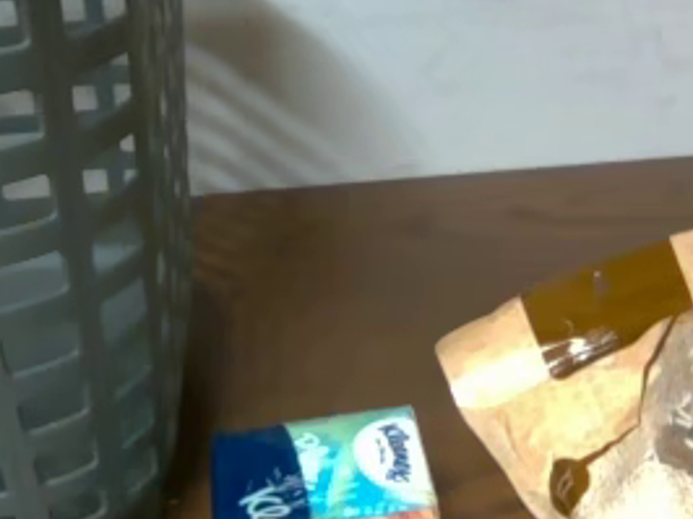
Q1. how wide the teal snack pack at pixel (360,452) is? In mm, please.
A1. about 41 mm

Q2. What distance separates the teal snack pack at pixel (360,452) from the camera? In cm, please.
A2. about 28.9 cm

